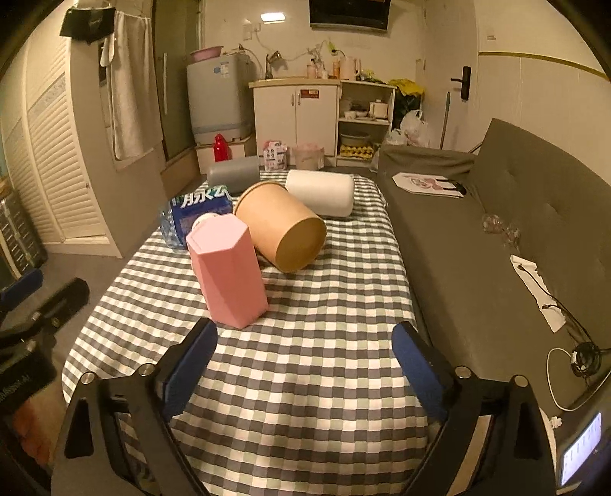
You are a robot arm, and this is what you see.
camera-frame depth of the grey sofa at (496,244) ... 654 millimeters
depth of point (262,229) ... 248 millimeters
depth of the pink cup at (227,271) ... 176 millimeters
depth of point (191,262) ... 292 millimeters
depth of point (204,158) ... 1874 millimeters
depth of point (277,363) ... 191 millimeters
